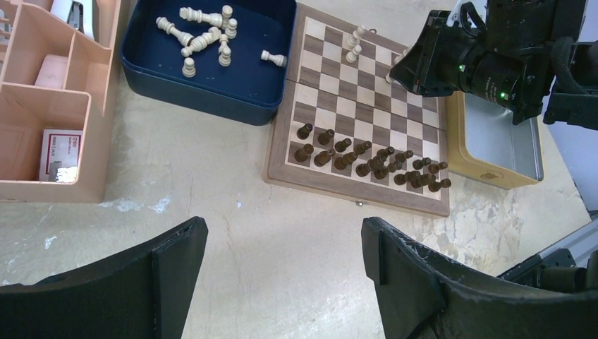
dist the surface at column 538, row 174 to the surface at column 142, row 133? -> 62.3 centimeters
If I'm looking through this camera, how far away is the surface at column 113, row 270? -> 7.9 centimeters
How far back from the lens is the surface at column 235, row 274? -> 35.3 centimeters
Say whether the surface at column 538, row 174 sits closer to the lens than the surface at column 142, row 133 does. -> no
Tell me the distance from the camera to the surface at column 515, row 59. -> 28.5 centimeters
